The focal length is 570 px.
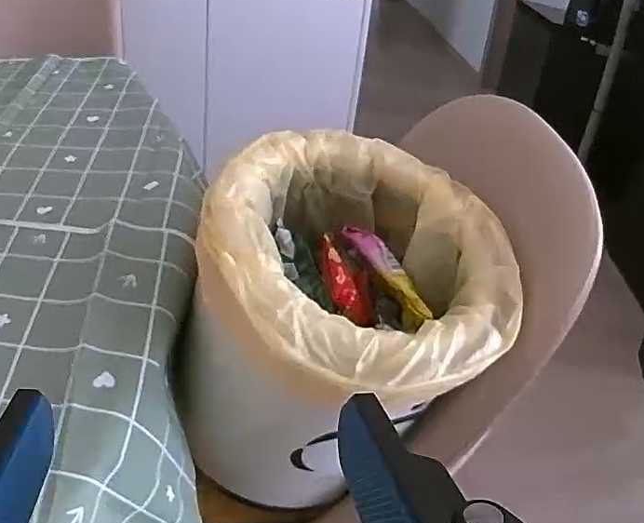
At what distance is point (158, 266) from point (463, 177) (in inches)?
12.72

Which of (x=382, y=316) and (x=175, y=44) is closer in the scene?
(x=382, y=316)

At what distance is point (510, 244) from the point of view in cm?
46.7

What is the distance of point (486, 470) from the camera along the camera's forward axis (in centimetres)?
123.2

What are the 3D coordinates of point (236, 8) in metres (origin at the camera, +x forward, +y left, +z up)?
(1.371, 0.198, 0.655)

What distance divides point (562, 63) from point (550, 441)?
1.327m

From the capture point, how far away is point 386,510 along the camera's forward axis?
0.309ft

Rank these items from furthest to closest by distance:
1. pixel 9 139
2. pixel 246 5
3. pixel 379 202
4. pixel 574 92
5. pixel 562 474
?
1. pixel 574 92
2. pixel 246 5
3. pixel 562 474
4. pixel 9 139
5. pixel 379 202

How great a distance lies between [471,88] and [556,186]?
9.025 ft

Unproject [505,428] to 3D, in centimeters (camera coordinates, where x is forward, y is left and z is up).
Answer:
(132.9, -46.9, -40.4)

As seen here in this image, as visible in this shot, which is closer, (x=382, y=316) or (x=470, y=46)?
(x=382, y=316)

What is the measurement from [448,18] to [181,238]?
3550 mm

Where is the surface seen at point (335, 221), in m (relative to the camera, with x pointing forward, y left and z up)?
(0.526, -0.013, 0.037)

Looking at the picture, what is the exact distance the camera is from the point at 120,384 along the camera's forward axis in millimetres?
356

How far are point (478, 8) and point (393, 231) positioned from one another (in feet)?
10.019

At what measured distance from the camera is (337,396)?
13.20 inches

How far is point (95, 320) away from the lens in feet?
1.280

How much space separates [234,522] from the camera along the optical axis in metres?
0.545

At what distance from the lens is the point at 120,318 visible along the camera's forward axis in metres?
0.398

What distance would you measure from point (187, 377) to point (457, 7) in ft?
11.446

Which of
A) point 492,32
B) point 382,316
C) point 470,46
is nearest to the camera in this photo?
point 382,316

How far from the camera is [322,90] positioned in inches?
60.93

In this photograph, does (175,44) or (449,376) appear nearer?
(449,376)
